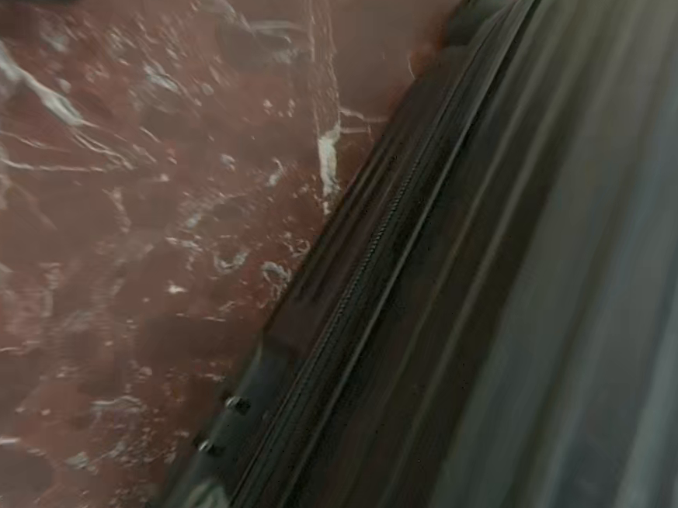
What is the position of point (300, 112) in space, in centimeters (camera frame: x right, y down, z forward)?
(-1.7, -6.8, 27.6)

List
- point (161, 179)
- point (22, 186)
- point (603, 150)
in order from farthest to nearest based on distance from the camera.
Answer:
1. point (161, 179)
2. point (22, 186)
3. point (603, 150)

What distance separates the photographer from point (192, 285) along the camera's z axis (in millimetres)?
255

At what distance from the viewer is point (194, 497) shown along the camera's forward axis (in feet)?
0.333

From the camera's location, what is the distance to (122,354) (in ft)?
0.790

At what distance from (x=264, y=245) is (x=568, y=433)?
194 mm

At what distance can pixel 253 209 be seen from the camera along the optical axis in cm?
26.7

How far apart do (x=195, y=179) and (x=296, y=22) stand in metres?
0.092

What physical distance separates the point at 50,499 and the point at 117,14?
171mm

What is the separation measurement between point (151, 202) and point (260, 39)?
3.48 inches

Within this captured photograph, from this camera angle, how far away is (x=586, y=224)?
3.98 inches

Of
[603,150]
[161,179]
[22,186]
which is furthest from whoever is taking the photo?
[161,179]

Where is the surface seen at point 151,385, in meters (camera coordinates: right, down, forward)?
(-0.070, 0.048, 0.244)

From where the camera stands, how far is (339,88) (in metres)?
0.287

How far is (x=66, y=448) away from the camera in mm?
234

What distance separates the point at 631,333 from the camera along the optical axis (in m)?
0.098

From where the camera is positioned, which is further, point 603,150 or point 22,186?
point 22,186

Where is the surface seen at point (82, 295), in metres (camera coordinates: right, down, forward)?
(-0.091, 0.013, 0.235)

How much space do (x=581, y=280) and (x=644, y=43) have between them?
0.200ft

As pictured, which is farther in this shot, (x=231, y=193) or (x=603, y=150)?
(x=231, y=193)

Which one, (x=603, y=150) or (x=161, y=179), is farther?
(x=161, y=179)

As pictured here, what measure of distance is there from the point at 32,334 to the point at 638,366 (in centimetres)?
21.2

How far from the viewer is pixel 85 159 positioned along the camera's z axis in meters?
0.230
